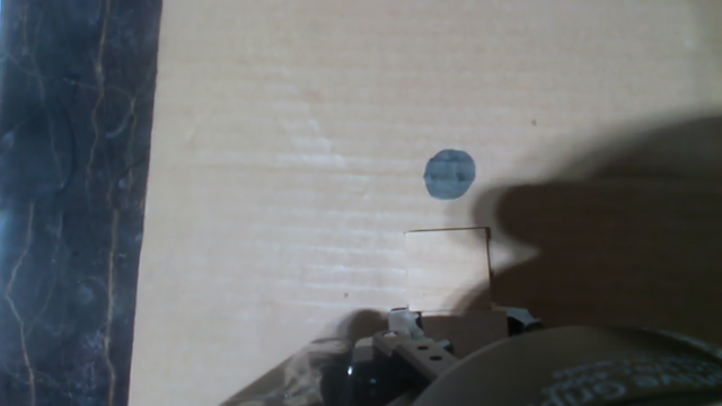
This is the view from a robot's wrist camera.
Q: Work out which of the spot at pixel [455, 287] and the spot at pixel [61, 108] is closer to the camera.
A: The spot at pixel [455, 287]
Q: Checking: how far is the spot at pixel [564, 222] from my camera right now? Roughly is fine.
A: Approx. 217mm
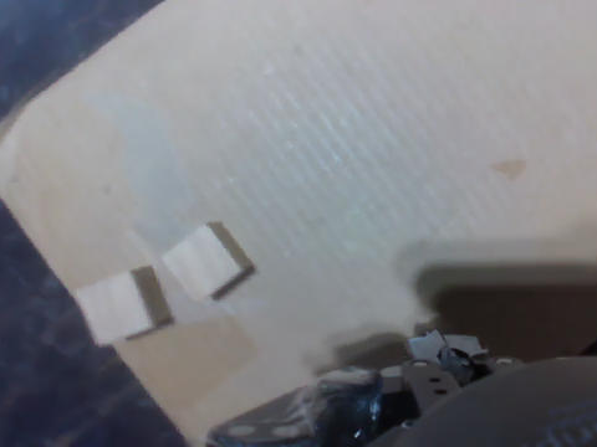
Q: Work out which of the spot at pixel [503, 47] and the spot at pixel [50, 368] is closer to the camera.
A: The spot at pixel [503, 47]
Q: Checking: how far is the spot at pixel [424, 320] from my camera right now? Roughly is fine.
A: Approx. 312mm
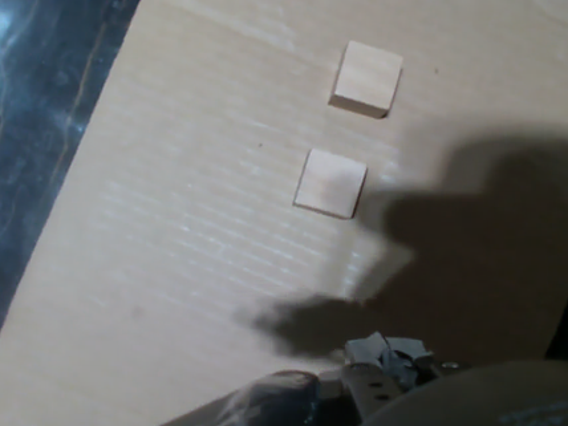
Q: Checking: how far is the spot at pixel [232, 155] from my camera right now? Roughly is fine.
A: Approx. 349mm
